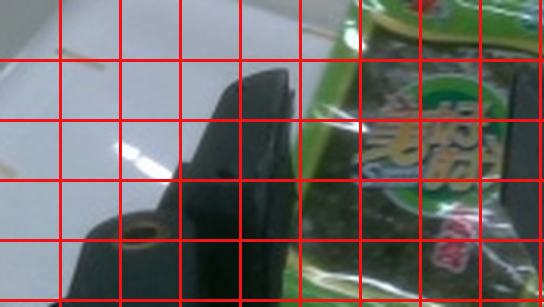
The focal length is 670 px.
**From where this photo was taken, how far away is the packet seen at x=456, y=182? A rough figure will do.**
It's roughly 9 inches from the lens.

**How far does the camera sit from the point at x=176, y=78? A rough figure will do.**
Depth: 12 inches.

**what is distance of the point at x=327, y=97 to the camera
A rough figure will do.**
Close to 10 inches.

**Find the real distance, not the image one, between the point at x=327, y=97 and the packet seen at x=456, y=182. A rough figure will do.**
Best guess: 2 inches.

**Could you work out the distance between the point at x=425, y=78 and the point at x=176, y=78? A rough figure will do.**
Roughly 5 inches in a straight line.

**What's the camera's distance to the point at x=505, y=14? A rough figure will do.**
It's about 9 inches away.

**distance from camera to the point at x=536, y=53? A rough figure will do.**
About 9 inches.

